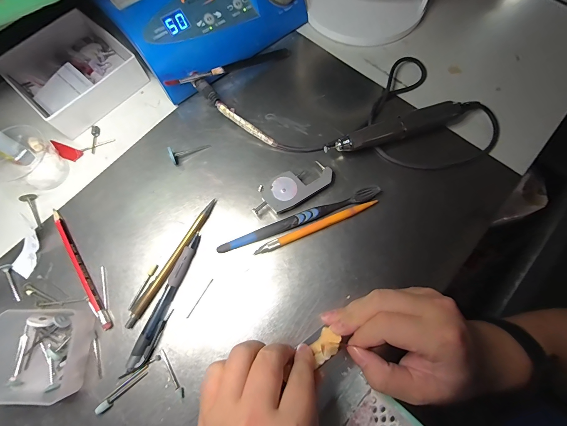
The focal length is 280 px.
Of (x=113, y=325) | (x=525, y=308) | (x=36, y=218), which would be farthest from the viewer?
(x=525, y=308)

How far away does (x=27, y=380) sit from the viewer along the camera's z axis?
25.9cm

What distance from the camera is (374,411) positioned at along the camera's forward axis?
0.232m

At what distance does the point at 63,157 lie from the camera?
33.4 centimetres

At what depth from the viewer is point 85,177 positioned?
32.8 cm

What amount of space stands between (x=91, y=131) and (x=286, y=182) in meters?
0.251

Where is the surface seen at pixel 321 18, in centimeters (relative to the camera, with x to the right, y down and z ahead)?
(5.2, -26.9, 38.9)

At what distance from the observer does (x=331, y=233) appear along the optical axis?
296 millimetres

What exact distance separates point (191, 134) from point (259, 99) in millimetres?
95

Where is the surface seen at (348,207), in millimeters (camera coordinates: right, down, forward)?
(70, -6, 300)

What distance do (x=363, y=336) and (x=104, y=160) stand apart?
0.339 metres

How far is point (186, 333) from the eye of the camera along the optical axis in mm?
270

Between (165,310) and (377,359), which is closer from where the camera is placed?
(377,359)

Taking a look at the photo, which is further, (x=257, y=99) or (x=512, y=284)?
(x=512, y=284)

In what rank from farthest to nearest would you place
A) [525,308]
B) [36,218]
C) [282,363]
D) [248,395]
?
[525,308] > [36,218] > [282,363] > [248,395]

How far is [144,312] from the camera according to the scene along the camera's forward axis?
27.4cm

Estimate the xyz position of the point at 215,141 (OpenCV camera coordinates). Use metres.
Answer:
(-0.082, -0.086, 0.339)

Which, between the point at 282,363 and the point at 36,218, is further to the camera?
the point at 36,218

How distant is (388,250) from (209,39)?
1.024 feet

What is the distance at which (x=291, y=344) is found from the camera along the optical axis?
0.263 m

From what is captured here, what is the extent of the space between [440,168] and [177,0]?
1.138ft

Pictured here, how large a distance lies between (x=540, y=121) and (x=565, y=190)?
6.06 inches

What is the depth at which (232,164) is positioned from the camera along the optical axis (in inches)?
12.94
